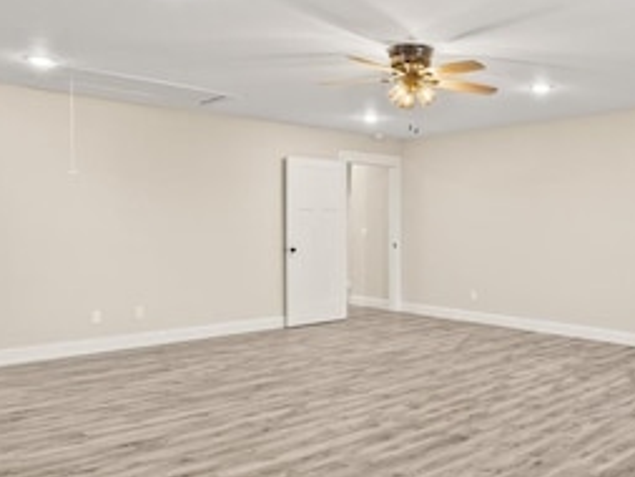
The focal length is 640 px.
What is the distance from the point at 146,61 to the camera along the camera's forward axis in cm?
528

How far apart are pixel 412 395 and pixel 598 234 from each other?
3325 mm

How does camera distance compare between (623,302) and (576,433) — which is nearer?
(576,433)

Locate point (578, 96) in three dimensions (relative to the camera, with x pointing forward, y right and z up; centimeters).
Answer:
(581, 253, 136)

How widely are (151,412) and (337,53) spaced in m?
2.83

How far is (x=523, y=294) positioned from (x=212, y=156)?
402 centimetres

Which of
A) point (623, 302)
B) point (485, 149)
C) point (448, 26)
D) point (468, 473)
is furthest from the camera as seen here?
point (485, 149)

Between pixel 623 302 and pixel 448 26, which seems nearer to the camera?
pixel 448 26

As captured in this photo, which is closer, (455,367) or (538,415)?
(538,415)

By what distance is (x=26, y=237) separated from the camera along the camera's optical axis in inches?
259

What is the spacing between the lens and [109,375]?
5.90m

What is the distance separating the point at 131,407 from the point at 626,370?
4031mm

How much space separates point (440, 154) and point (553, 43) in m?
4.46

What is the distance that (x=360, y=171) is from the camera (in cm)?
1062

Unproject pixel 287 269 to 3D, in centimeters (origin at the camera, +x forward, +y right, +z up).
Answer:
(817, -28, -39)

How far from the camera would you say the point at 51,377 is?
19.3ft

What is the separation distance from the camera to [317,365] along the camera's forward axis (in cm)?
600

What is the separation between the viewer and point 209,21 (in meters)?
4.13

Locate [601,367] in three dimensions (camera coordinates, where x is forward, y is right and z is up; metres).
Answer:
(5.43, 2.59, -1.17)

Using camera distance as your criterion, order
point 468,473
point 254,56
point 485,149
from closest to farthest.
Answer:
1. point 468,473
2. point 254,56
3. point 485,149

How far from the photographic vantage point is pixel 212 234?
25.2ft

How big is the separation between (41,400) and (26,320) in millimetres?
1640

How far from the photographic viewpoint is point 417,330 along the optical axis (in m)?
7.74
